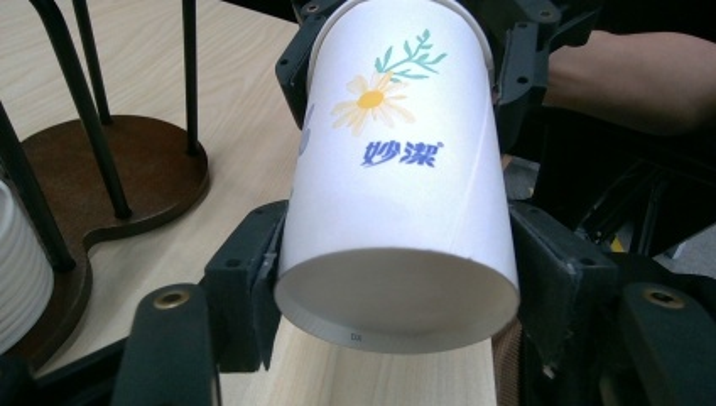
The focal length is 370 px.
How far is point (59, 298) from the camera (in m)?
0.157
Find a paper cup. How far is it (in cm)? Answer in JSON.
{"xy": [395, 283], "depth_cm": 7.2}
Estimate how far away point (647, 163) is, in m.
0.383
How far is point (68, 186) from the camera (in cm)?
20.1
